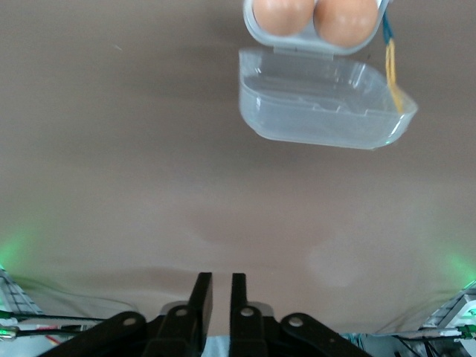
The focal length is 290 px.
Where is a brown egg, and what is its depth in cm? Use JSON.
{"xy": [281, 18], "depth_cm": 19.8}
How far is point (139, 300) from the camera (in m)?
0.574
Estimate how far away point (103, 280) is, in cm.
52.1
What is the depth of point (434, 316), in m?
0.654
